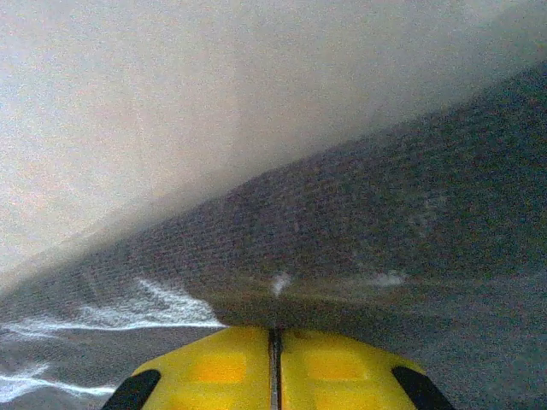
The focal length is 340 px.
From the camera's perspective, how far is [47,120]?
6.1cm

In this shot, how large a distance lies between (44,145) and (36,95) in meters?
0.011

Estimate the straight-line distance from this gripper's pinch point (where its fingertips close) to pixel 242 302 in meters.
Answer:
0.018

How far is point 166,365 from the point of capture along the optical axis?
0.212 ft

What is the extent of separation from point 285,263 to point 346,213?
0.017 m

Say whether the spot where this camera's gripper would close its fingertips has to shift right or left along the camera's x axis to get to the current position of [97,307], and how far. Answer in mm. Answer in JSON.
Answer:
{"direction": "left", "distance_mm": 52}

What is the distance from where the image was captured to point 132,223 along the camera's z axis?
78mm

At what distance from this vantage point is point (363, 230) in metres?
0.065

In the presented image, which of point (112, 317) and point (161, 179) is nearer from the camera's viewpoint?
point (161, 179)

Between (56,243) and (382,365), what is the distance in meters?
0.086

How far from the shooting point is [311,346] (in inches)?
2.80

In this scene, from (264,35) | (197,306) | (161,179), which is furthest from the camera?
(197,306)

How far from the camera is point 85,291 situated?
0.097m

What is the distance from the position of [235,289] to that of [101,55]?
5.5 cm

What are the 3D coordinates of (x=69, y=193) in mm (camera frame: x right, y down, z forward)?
(-44, -3, 74)

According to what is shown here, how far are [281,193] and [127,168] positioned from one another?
0.031 metres

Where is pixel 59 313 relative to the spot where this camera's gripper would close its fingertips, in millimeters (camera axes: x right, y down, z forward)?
(-67, -1, 12)

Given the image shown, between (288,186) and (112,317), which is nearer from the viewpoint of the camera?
(288,186)

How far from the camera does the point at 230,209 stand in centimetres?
7.2

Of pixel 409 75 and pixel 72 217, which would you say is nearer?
pixel 409 75

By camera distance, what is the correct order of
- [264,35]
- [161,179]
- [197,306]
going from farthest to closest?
[197,306]
[161,179]
[264,35]

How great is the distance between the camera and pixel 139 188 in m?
0.069

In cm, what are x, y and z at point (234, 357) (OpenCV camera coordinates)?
(-0.7, 3.1, 7.0)

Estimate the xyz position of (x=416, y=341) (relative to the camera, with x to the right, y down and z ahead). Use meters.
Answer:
(0.036, 0.033, 0.081)

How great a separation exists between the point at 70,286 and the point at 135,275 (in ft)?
0.089

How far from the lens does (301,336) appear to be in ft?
0.249
